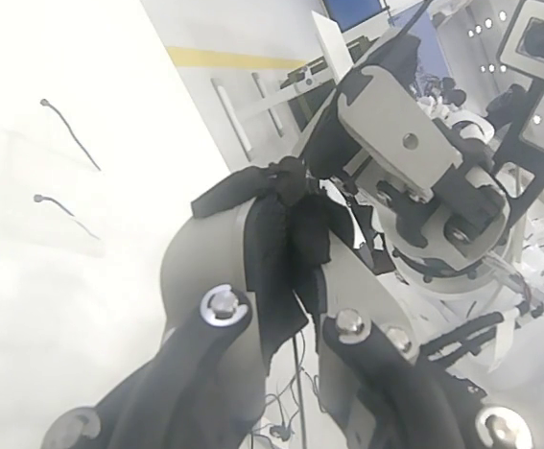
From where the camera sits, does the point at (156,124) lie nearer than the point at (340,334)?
no

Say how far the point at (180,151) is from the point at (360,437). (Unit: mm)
520 mm

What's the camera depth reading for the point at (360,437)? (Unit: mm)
84 mm

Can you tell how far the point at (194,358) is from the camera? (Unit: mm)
83 mm

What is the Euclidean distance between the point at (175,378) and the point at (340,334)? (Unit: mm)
34 mm

